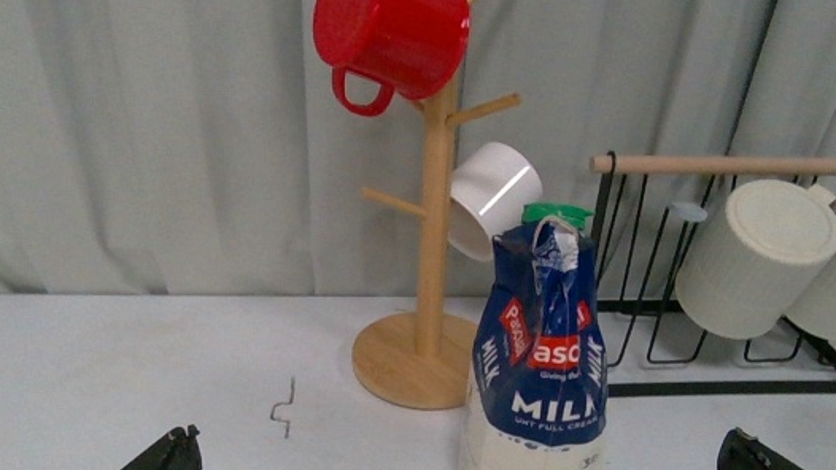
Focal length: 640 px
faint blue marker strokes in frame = no
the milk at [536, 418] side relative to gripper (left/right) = right
